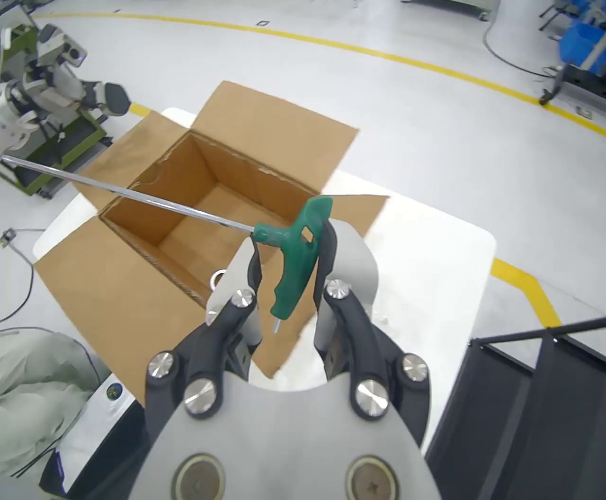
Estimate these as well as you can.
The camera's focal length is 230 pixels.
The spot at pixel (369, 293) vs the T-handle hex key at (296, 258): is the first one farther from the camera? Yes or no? no
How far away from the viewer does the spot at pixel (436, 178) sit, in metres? Somewhere near 1.262 m.
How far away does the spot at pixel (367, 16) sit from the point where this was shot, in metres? Close to 2.080 m.
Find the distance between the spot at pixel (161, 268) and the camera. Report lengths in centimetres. Depth: 33.0 cm.
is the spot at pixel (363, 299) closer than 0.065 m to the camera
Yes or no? no
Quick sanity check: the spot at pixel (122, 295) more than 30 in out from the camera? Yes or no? no
